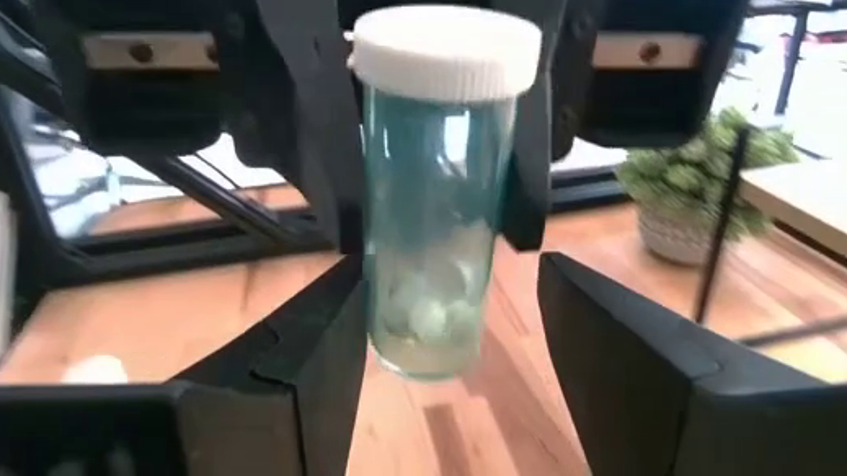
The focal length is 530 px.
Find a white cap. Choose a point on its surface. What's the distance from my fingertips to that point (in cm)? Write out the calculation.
Where the fingertips would meet: pixel (462, 271), depth ≈ 10.9 cm
White cap: pixel (439, 52), depth ≈ 7.1 cm
Ahead = object depth - fingertip depth = 7.1 - 10.9 = -3.8 cm
Right of the fingertips ≈ -0.7 cm
Down from the fingertips ≈ -3.6 cm
Distance = sqrt(ahead^2 + right^2 + down^2) = sqrt((-3.8)^2 + (-0.7)^2 + (-3.6)^2) = 5.3 cm
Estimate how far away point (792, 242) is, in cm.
51.3
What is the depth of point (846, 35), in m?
3.546
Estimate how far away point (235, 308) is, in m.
0.466
